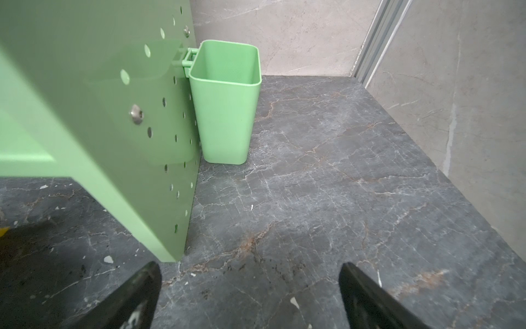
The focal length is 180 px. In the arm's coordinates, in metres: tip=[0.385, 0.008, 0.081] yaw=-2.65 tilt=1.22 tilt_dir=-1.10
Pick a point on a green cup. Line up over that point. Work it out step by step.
Green cup: at (227, 114)
Where the gripper would land: (248, 299)
Offset right in the picture ≈ -0.027 m
Offset up in the picture ≈ 0.128 m
Picture right, in the arm's axes = (cos(yaw), sin(yaw)) = (cos(-2.65), sin(-2.65)) = (-0.882, -0.472)
Picture up, in the arm's axes = (-sin(yaw), cos(yaw)) = (0.472, -0.882)
Move = offset right × picture right + offset up × picture up = -0.027 × (-0.882, -0.472) + 0.128 × (0.472, -0.882) = (0.084, -0.100) m
Goal = tip + move = (0.385, 0.008) + (0.084, -0.100) = (0.469, -0.092) m
Distance to move = √(0.084² + (-0.100)²) = 0.131 m
Lined up already (within 0.02 m)? 0.131 ≥ 0.02, so no
